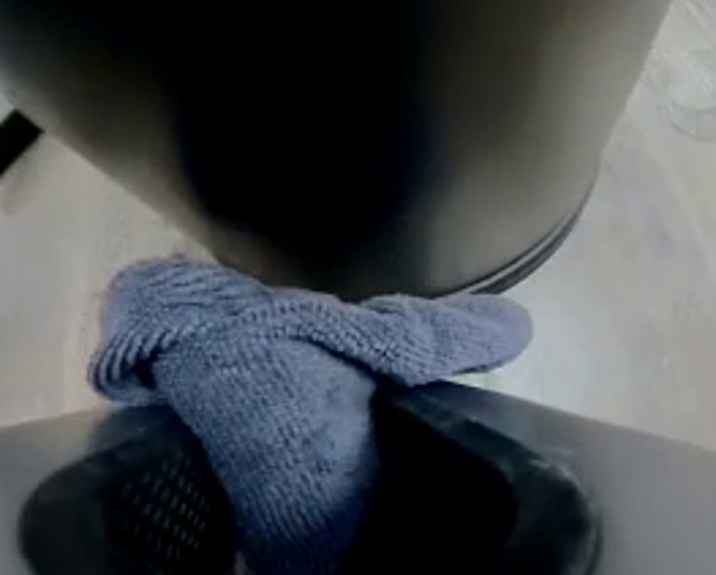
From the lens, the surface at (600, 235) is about 16 centimetres away.
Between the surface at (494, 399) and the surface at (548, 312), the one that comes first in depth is the surface at (494, 399).
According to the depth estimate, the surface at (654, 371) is 15 centimetres from the camera.
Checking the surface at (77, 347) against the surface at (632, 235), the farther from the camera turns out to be the surface at (77, 347).
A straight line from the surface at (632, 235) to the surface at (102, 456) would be 19 centimetres long.
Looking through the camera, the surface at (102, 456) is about 7 centimetres away.
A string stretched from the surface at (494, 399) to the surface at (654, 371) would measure 10 centimetres.
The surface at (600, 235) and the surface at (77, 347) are 26 centimetres apart.
